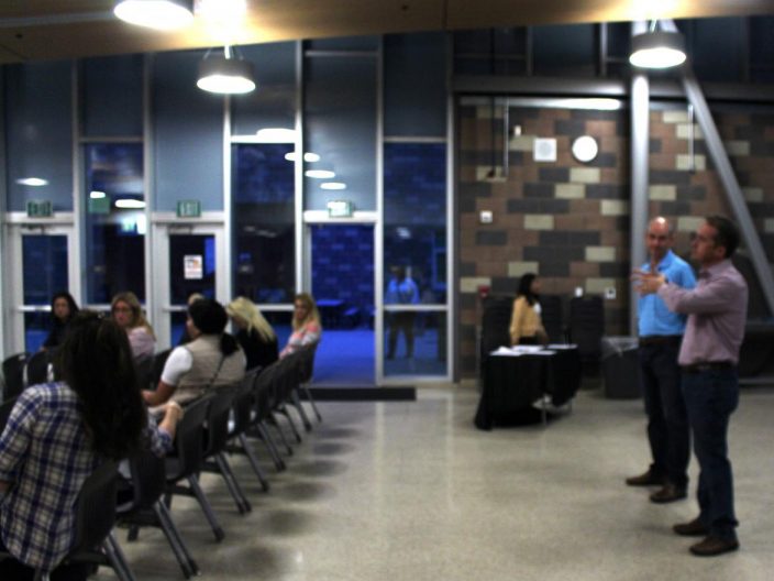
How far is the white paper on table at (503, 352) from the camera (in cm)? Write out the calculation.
Edge pixels: (490, 352), (522, 352)
Real size ≈ 28.9 cm
Size in the image = 522 - 490 = 32 px
Focal length ≈ 840 px
Distance from the camera = focal length * real size / size in the image = 840 * 28.9 / 32 = 758.6 cm
